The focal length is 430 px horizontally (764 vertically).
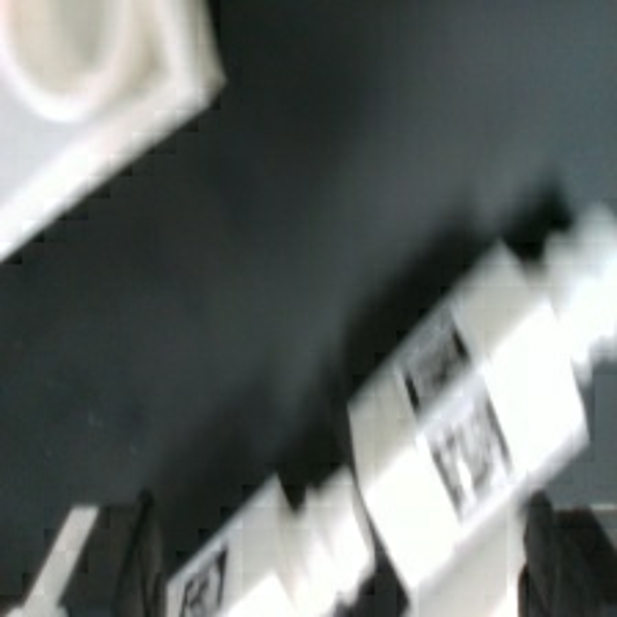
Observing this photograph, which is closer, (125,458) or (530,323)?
(530,323)

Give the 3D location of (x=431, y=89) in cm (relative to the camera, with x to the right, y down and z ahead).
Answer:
(3.8, -3.8, 13.9)

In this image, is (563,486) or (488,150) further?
(563,486)

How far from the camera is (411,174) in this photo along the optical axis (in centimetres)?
14.4

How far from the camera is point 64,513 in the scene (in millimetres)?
164

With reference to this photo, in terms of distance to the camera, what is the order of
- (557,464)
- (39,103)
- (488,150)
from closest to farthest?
(39,103), (488,150), (557,464)

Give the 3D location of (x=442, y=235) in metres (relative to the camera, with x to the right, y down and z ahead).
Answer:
(0.044, -0.013, 0.149)

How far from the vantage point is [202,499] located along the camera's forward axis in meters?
0.17

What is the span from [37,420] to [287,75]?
0.11 meters

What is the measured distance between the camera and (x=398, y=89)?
0.14 m

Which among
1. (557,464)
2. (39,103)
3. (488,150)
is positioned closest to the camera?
(39,103)

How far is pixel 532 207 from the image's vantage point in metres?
0.15

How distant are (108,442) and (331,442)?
8.1cm

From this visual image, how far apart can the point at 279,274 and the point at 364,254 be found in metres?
0.03

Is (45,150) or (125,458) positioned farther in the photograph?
(125,458)

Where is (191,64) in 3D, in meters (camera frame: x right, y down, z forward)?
(-0.034, -0.038, 0.123)

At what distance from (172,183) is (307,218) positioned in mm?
44

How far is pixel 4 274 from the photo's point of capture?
0.474 feet

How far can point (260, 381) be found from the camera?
0.16 meters

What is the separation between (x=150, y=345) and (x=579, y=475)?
0.17m

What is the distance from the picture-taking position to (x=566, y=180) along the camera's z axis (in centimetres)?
14.7

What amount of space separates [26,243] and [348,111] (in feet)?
0.35

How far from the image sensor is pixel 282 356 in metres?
0.15
